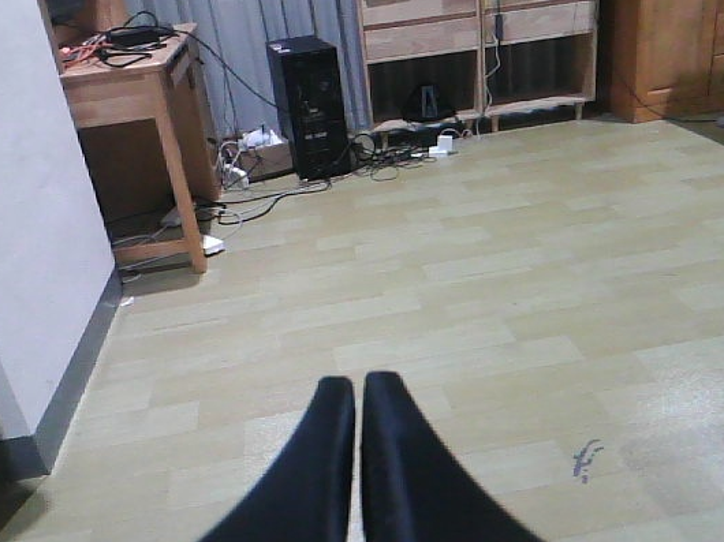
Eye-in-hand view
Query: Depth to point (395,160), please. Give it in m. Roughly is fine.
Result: 3.3
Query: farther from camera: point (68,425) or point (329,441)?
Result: point (68,425)
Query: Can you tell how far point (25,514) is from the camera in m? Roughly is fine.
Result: 1.4
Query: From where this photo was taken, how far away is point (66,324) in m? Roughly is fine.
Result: 1.7
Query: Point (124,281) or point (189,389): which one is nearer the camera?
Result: point (189,389)
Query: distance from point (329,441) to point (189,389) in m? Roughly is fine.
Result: 1.7
